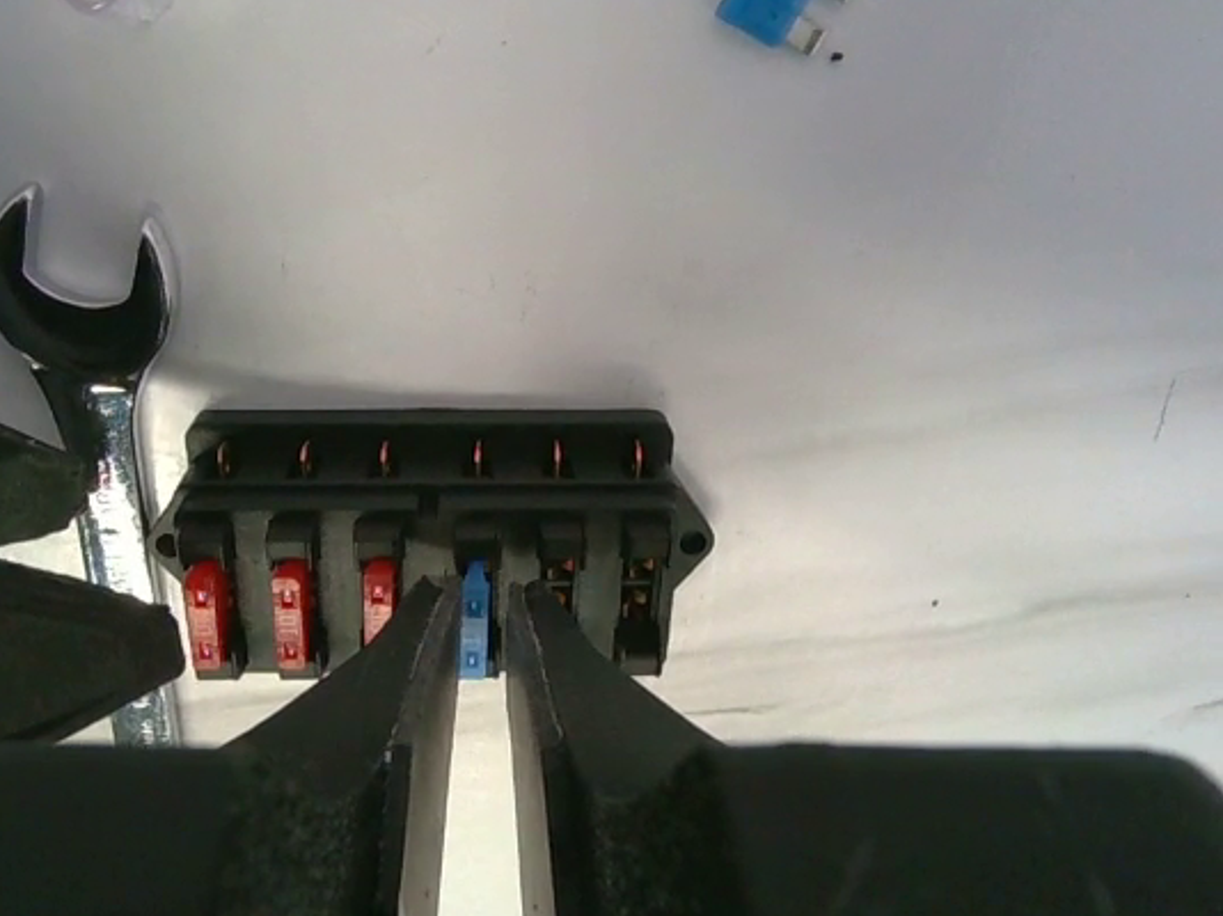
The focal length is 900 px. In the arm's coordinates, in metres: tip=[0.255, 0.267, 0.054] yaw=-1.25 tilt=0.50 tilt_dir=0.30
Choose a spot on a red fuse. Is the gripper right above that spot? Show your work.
Red fuse: at (292, 573)
Going straight down, the gripper lands at: (466, 566)
Offset right in the image ~ -0.030 m
Offset up in the image ~ 0.001 m
Image right, in the arm's axes = (cos(yaw), sin(yaw)) = (cos(-1.25), sin(-1.25)) = (0.315, -0.949)
Image up, in the arm's axes = (-sin(yaw), cos(yaw)) = (0.949, 0.315)
Move = offset right * image right + offset up * image up = -0.030 * (0.315, -0.949) + 0.001 * (0.949, 0.315) = (-0.009, 0.029) m
New position = tip + move = (0.255, 0.267) + (-0.009, 0.029) = (0.246, 0.296) m
Distance to move = sqrt((-0.009)**2 + 0.029**2) = 0.030 m
Lined up (within 0.02 m)? 0.030 >= 0.02, so no
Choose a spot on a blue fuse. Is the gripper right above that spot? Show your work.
Blue fuse: at (475, 665)
Going straight down, the gripper lands at: (466, 566)
Offset right in the image ~ 0.002 m
Offset up in the image ~ -0.017 m
Image right, in the arm's axes = (cos(yaw), sin(yaw)) = (cos(-1.25), sin(-1.25)) = (0.315, -0.949)
Image up, in the arm's axes = (-sin(yaw), cos(yaw)) = (0.949, 0.315)
Move = offset right * image right + offset up * image up = 0.002 * (0.315, -0.949) + (-0.017) * (0.949, 0.315) = (-0.016, -0.007) m
New position = tip + move = (0.255, 0.267) + (-0.016, -0.007) = (0.239, 0.260) m
Distance to move = sqrt((-0.016)**2 + (-0.007)**2) = 0.017 m
Lined up (within 0.02 m)? 0.017 < 0.02, so yes
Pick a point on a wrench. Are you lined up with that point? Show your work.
Wrench: at (88, 356)
Going straight down, the gripper lands at: (466, 566)
Offset right in the image ~ -0.070 m
Offset up in the image ~ 0.033 m
Image right, in the arm's axes = (cos(yaw), sin(yaw)) = (cos(-1.25), sin(-1.25)) = (0.315, -0.949)
Image up, in the arm's axes = (-sin(yaw), cos(yaw)) = (0.949, 0.315)
Move = offset right * image right + offset up * image up = -0.070 * (0.315, -0.949) + 0.033 * (0.949, 0.315) = (0.009, 0.077) m
New position = tip + move = (0.255, 0.267) + (0.009, 0.077) = (0.264, 0.344) m
Distance to move = sqrt(0.009**2 + 0.077**2) = 0.078 m
Lined up (within 0.02 m)? 0.078 >= 0.02, so no
